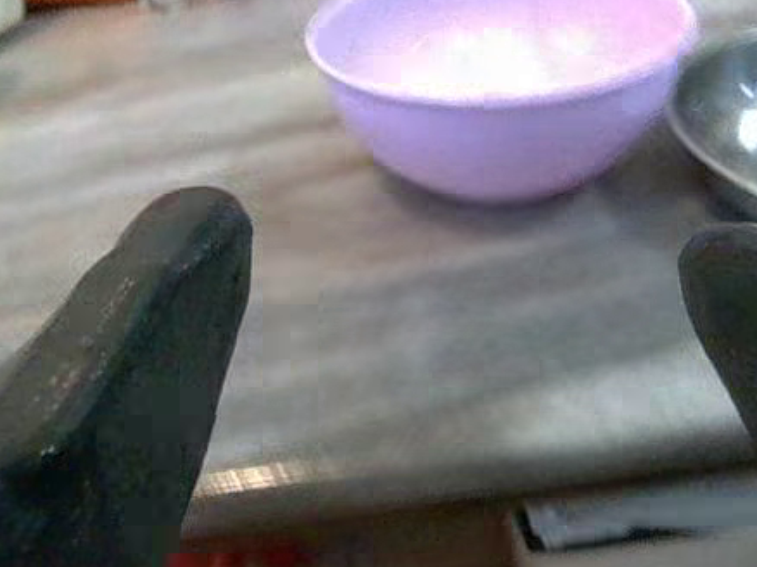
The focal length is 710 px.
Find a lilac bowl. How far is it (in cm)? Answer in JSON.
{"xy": [498, 73], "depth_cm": 30.5}
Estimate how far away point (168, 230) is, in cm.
8.3
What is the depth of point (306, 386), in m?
0.20
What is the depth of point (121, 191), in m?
0.29
